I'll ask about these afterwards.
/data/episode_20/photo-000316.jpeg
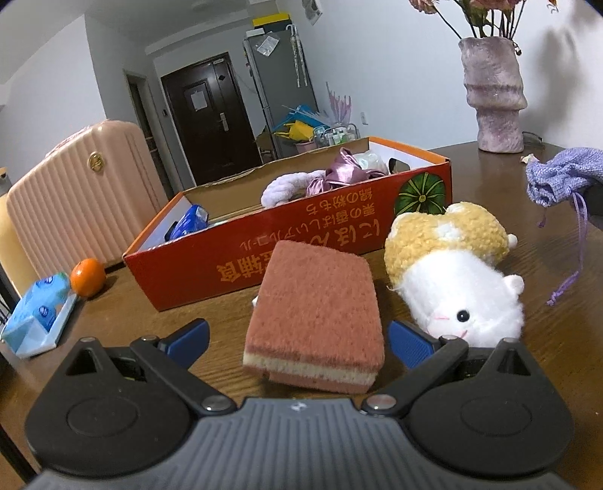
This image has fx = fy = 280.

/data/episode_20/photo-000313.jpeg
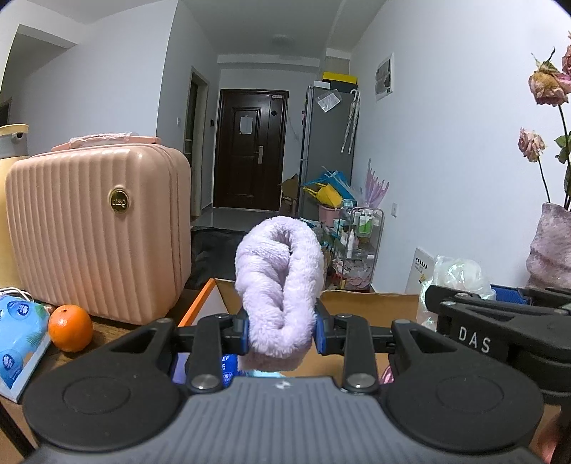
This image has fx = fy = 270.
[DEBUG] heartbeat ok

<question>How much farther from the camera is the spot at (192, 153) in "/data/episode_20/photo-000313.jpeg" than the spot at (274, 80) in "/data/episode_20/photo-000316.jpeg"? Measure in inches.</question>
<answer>42.9in</answer>
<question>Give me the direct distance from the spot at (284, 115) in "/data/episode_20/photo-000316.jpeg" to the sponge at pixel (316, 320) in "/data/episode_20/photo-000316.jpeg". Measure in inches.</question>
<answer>115.4in</answer>
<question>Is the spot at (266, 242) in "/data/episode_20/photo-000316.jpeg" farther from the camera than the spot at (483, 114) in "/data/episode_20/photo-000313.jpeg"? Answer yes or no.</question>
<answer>No</answer>
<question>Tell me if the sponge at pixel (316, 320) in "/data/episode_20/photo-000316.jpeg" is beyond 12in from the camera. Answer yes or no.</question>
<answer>No</answer>
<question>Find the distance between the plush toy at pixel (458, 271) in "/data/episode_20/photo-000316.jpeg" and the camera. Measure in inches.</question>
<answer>5.4in</answer>
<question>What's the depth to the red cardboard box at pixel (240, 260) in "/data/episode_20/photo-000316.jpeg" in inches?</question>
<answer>9.8in</answer>
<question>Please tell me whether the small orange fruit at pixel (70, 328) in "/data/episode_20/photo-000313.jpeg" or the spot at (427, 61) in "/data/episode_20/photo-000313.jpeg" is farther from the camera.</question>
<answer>The spot at (427, 61) in "/data/episode_20/photo-000313.jpeg"</answer>
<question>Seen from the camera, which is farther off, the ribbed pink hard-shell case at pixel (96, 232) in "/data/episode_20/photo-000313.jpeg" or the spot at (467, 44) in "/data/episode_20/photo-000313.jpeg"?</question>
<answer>The spot at (467, 44) in "/data/episode_20/photo-000313.jpeg"</answer>
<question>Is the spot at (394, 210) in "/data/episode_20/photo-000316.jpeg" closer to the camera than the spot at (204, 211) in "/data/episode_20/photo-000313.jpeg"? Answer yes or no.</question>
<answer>Yes</answer>
